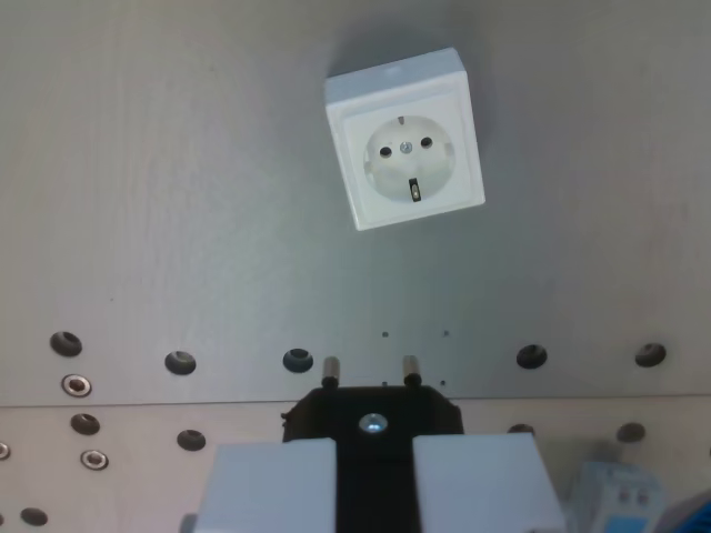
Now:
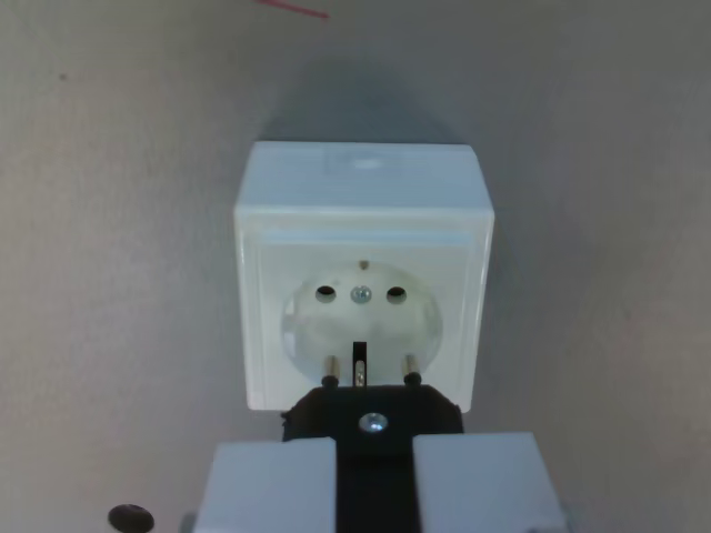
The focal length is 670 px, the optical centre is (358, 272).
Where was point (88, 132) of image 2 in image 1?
[230, 99]
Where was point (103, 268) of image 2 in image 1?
[253, 183]
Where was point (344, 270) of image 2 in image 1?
[392, 130]
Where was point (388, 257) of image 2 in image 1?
[412, 111]
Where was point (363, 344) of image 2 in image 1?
[415, 179]
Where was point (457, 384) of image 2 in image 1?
[470, 184]
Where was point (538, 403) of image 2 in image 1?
[544, 211]
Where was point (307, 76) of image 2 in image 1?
[346, 30]
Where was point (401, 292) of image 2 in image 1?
[429, 141]
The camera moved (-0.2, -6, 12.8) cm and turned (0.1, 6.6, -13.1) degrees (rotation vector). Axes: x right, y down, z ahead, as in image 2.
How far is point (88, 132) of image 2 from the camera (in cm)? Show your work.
In image 1: (230, 99)
Lens distortion: small
Without the rotation = (230, 99) rotated by (-0.1, -6.6, 13.1) degrees = (193, 62)
Disparity in x = 193 - 88 = 105 px
Pixels from centre = 193 - 358 = -165 px
Depth = (focal length * move right - pixels from centre * move ahead) / disparity = (670 * (-0.2) - (-165) * 12.8) / 105 = (-134 - (-2112)) / 105 = 1978 / 105 = 18.8 cm
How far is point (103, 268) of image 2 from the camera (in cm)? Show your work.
In image 1: (253, 183)
Lens distortion: small
Without the rotation = (253, 183) rotated by (-0.1, -6.6, 13.1) degrees = (196, 151)
Disparity in y = 151 - 268 = -117 px
Pixels from centre = 151 - 272 = -121 px
Depth = (focal length * move down - pixels from centre * move ahead) / disparity = (670 * (-6) - (-121) * 12.8) / (-117) = (-4020 - (-1548.8)) / (-117) = -2471.2 / (-117) = 21.1 cm
